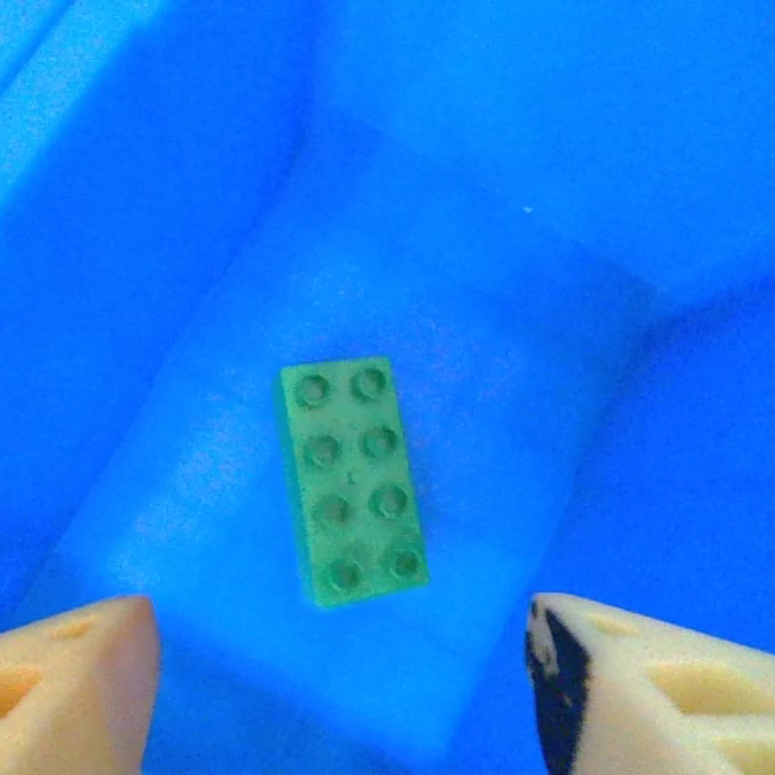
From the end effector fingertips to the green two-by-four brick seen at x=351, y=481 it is three inches.
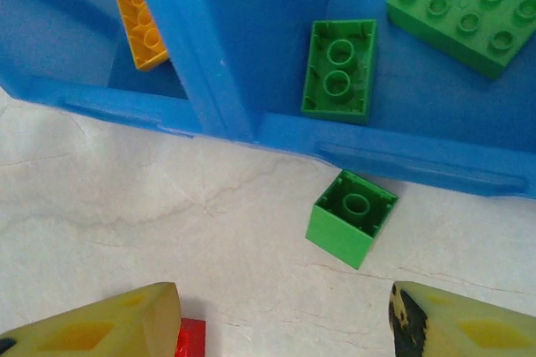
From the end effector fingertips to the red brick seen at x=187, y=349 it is five inches.
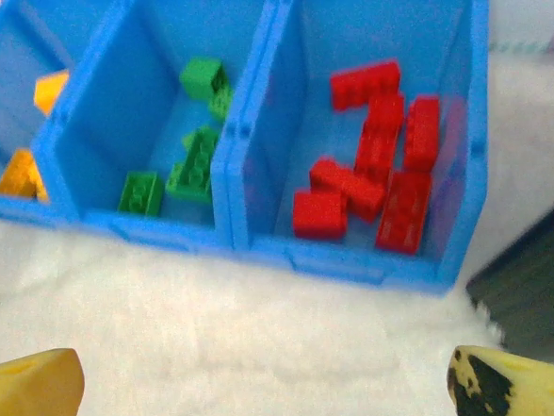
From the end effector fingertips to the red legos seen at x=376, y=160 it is ten inches.
